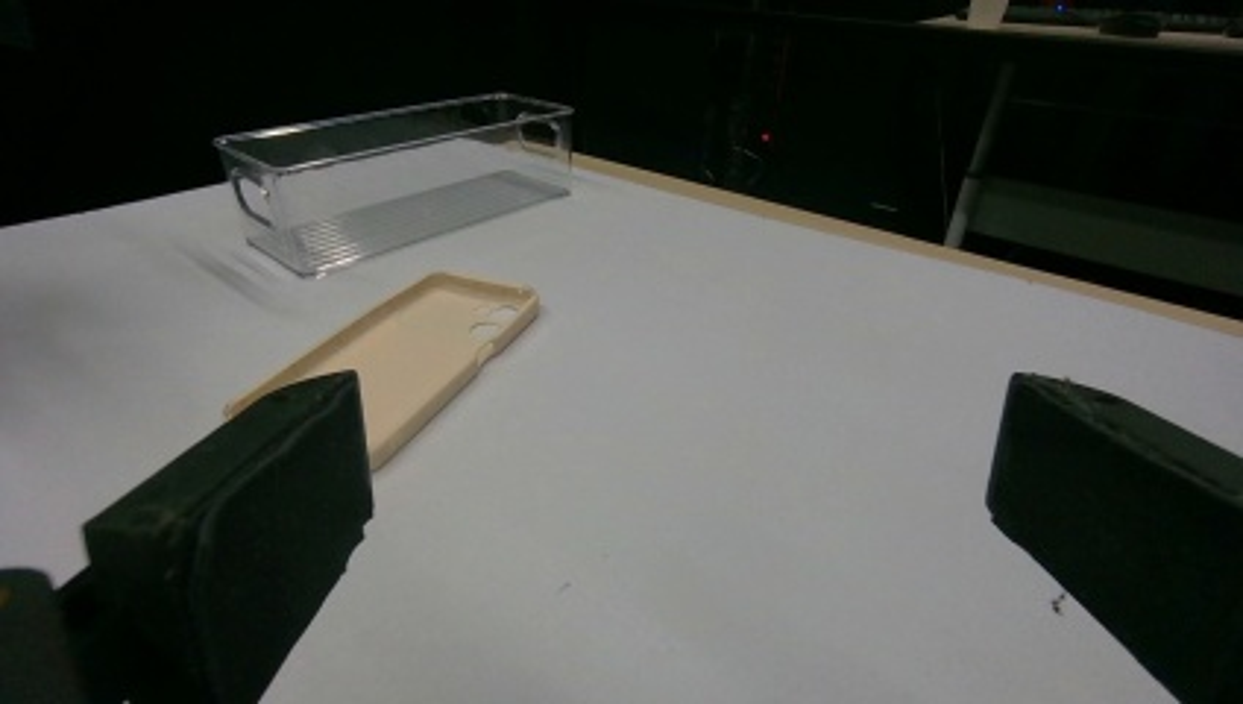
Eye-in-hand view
(1) Estimate the physical length of the tray at pixel (356, 183) from the picture. (Unit: m)
Solution: About 0.258 metres
(2) How far is the tray at pixel (356, 183) from me, looking through this camera? (Unit: m)
Solution: About 0.415 metres
(3) What's the length of the vector from the tray at pixel (356, 183) to the beige case at pixel (420, 344)? (Unit: m)
Solution: About 0.141 metres
(4) Depth reading at the beige case? (Unit: m)
Solution: About 0.347 metres
